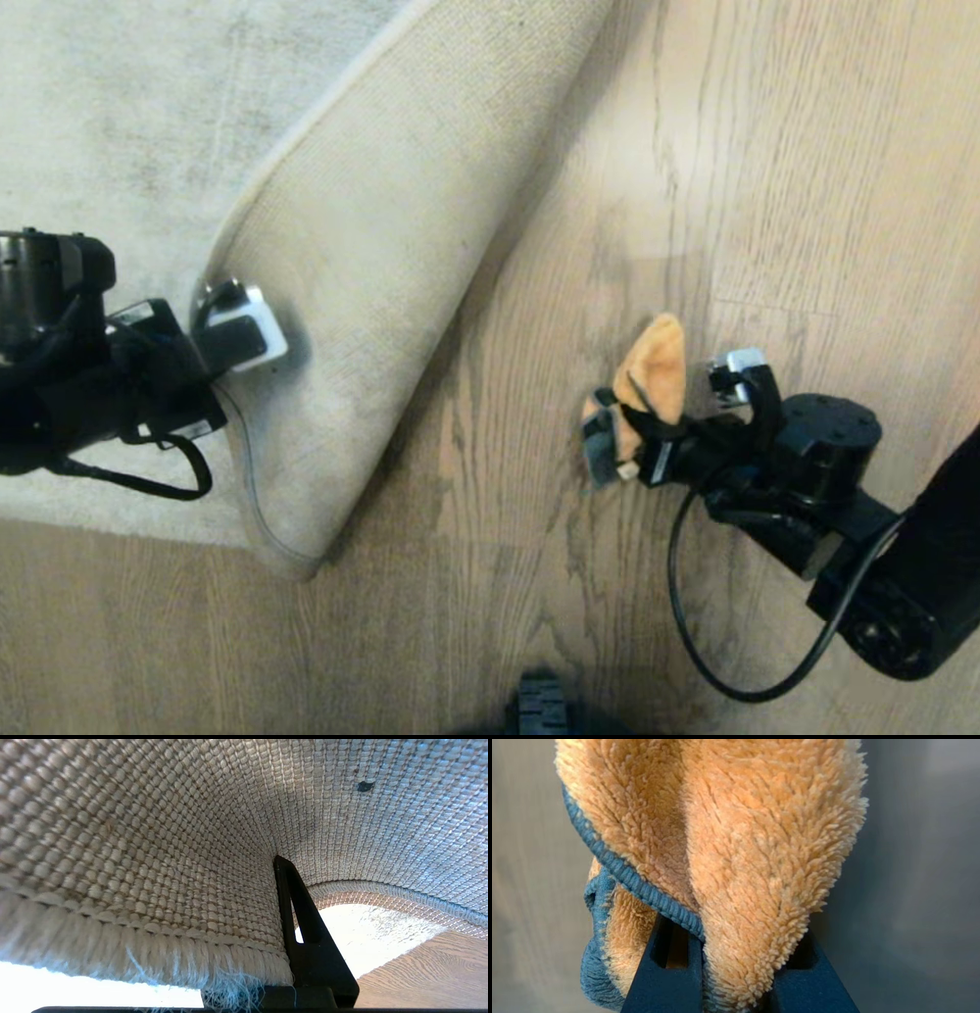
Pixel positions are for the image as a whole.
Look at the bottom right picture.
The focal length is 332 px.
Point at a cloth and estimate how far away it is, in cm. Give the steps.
Location: (726, 835)
Edge pixels: (596, 856), (846, 856)
Apparent span = 846 − 596 = 250 px
Physical span ≈ 5.4 cm
Depth = focal length × physical span / apparent span = 332 × 5.4 / 250 = 7.2 cm
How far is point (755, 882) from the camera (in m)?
0.069
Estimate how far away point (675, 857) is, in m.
0.080
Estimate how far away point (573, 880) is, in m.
0.160
